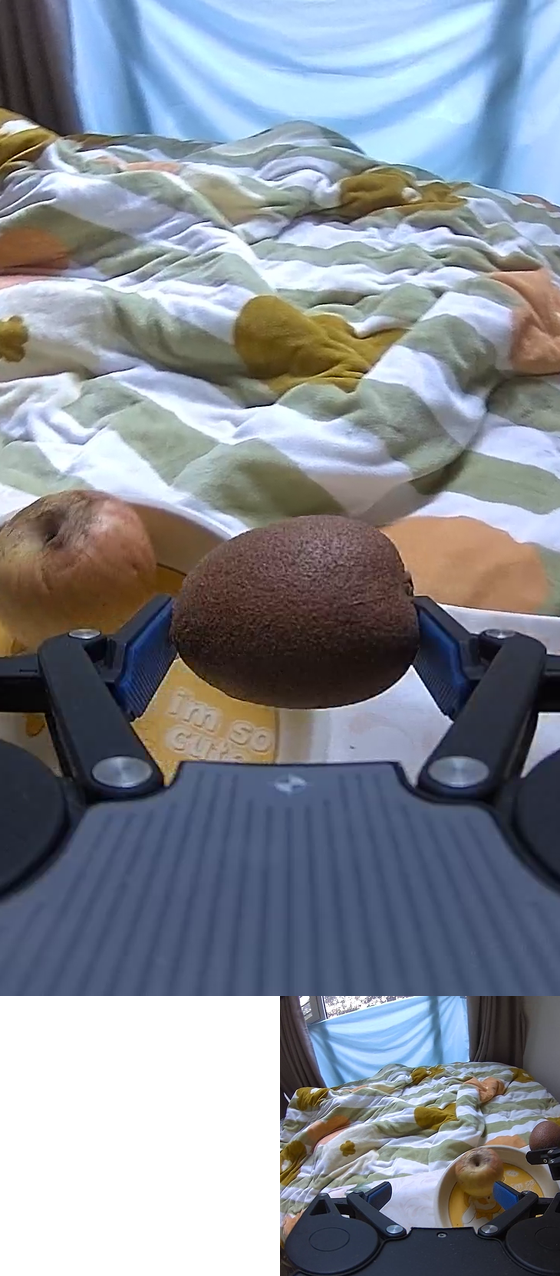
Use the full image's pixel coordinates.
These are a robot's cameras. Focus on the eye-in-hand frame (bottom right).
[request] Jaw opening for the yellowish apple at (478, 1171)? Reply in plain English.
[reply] The width of the yellowish apple at (478, 1171) is 7 centimetres.
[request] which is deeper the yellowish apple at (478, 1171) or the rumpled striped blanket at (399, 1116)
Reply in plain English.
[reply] From the camera's viewpoint, the farther of the yellowish apple at (478, 1171) and the rumpled striped blanket at (399, 1116) is the rumpled striped blanket.
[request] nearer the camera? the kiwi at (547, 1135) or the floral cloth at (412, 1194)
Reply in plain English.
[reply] For the kiwi at (547, 1135) versus the floral cloth at (412, 1194), closer to the camera is the kiwi.
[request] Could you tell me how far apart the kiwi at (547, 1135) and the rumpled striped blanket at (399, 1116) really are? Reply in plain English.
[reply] Straight-line distance, the kiwi at (547, 1135) to the rumpled striped blanket at (399, 1116): 56 centimetres.
